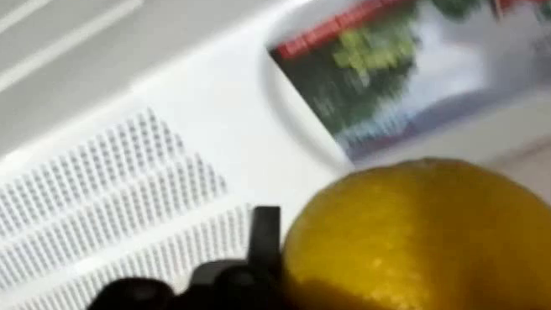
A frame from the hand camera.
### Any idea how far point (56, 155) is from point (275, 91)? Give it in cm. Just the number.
9.3

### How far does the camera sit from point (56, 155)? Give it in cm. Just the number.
25.3

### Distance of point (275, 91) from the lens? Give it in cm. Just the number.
23.6

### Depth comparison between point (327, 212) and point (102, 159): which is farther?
point (102, 159)

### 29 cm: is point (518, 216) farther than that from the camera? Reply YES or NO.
NO

